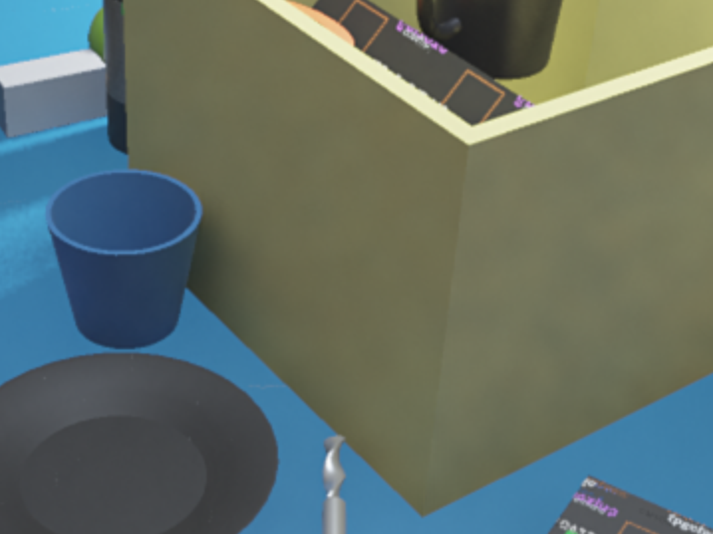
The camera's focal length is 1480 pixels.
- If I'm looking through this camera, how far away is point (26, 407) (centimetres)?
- 78.0 cm
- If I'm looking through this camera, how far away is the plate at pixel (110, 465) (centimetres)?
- 76.1 cm
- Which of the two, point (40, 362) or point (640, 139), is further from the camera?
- Point (40, 362)
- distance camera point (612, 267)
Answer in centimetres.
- 73.9 cm
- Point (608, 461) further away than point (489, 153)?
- Yes
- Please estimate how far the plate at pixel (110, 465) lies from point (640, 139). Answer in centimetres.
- 31.4 cm
